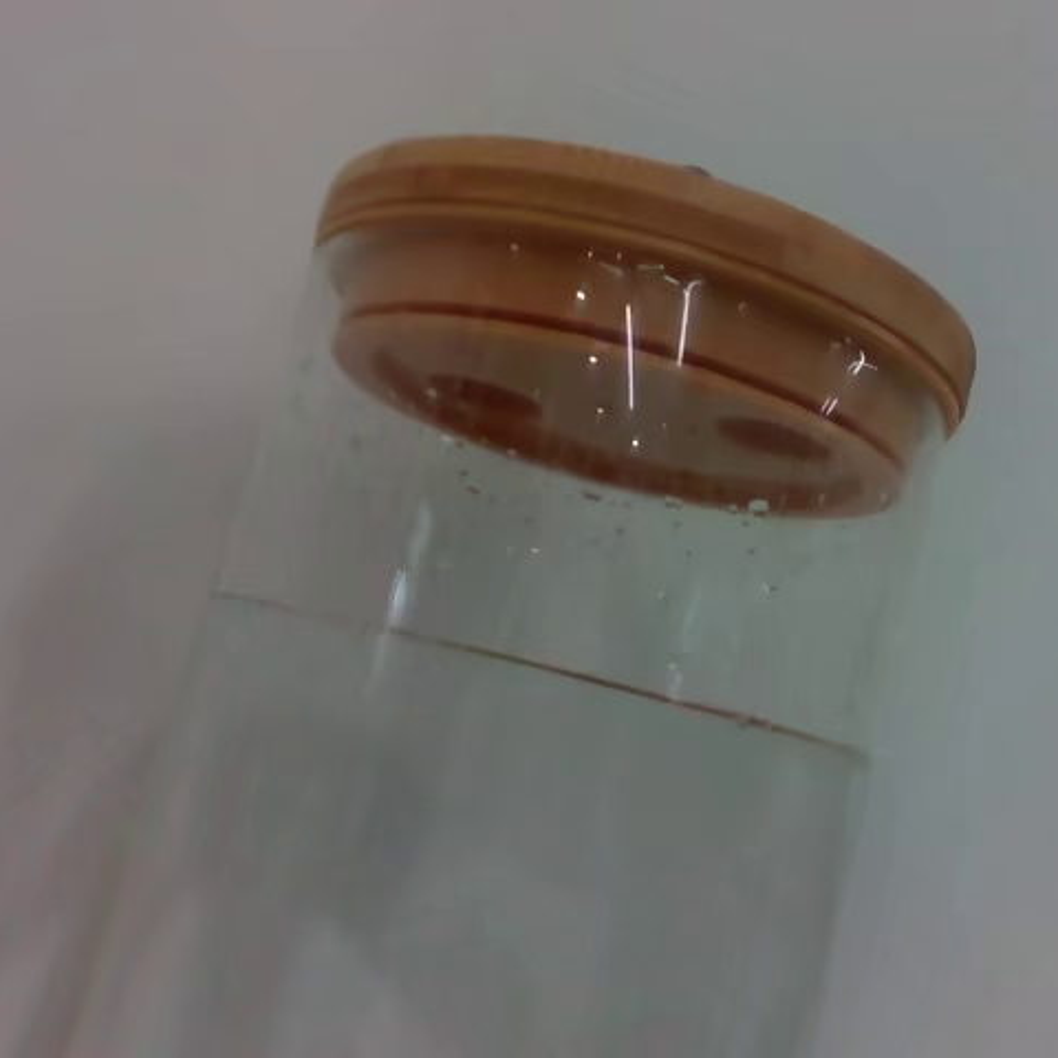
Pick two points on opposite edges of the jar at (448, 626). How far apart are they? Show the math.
Physical size ≈ 18.6 cm
Edge pixels: (222, 571), (862, 728)
Apparent size = √((862 - 222)² + (728 - 571)²) = 659 px
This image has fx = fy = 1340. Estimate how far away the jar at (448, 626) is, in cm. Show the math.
Depth = focal length · physical size / apparent size = 1340 · 18.6 / 659 = 37.8 cm
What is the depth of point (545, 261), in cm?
24.1
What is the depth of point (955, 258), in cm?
41.4
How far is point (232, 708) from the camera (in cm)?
34.5
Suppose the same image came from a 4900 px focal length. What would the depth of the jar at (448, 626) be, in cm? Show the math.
Depth = focal length · physical size / apparent size = 4900 · 18.6 / 659 = 138.3 cm
